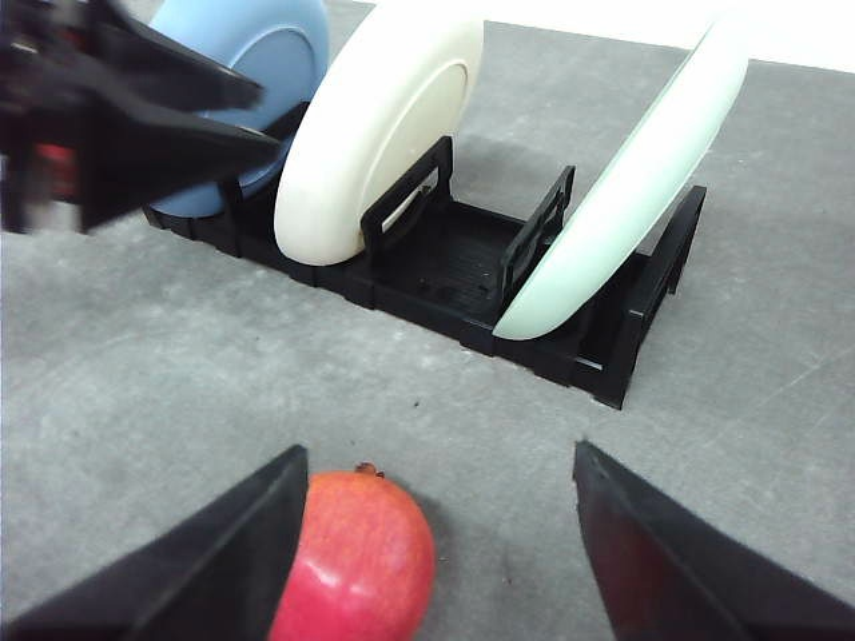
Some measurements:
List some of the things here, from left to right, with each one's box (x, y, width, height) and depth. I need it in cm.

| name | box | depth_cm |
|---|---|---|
| black dish rack | [144, 138, 561, 271] | 44.0 |
| blue plate | [151, 0, 178, 218] | 40.0 |
| red pomegranate | [269, 463, 167, 178] | 22.9 |
| white plate | [274, 0, 208, 266] | 30.8 |
| white plate | [494, 21, 253, 318] | 23.7 |

